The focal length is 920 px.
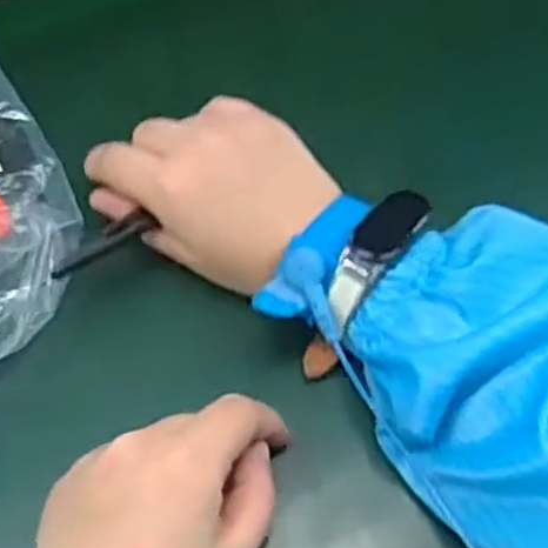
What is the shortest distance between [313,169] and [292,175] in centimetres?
1.0

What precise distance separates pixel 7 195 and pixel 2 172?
0.043 ft

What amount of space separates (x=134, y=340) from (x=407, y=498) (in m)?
0.13

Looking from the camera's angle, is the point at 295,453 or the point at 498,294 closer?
the point at 498,294

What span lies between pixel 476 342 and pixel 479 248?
4.2cm

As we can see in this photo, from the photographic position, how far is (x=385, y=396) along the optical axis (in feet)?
1.19

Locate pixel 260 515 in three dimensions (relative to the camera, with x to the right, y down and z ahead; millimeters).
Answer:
(-5, 87, 337)

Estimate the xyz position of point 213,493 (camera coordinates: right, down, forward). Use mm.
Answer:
(-21, 74, 314)

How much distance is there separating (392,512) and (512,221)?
0.12m

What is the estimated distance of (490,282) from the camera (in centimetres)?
34.9

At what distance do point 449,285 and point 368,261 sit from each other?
1.26 inches

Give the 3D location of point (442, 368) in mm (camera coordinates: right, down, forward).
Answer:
(59, 33, 332)

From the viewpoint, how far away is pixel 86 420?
1.295ft

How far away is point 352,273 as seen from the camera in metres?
0.36

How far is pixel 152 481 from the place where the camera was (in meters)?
0.31

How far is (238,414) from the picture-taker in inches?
13.19

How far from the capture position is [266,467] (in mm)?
350

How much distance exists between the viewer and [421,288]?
0.36 m

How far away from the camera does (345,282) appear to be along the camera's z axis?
362 millimetres
